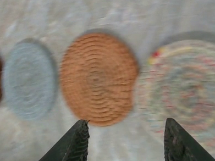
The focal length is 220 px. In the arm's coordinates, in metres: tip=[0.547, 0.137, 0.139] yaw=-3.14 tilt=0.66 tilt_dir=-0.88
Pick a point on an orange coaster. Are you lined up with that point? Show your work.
Orange coaster: at (98, 77)
Going straight down, the gripper lands at: (182, 93)
Gap right in the image ≈ -0.094 m
Gap up in the image ≈ 0.011 m
Image right, in the arm's axes = (cos(yaw), sin(yaw)) = (cos(-3.14), sin(-3.14)) = (-1.000, -0.002)
Image up, in the arm's axes = (-sin(yaw), cos(yaw)) = (0.002, -1.000)
Move = gap right × image right + gap up × image up = -0.094 × (-1.000, -0.002) + 0.011 × (0.002, -1.000) = (0.094, -0.011) m
Target = tip + move = (0.547, 0.137) + (0.094, -0.011) = (0.641, 0.126) m
Distance to move = √(0.094² + (-0.011)²) = 0.095 m
Lined up (within 0.02 m)? 0.095 ≥ 0.02, so no
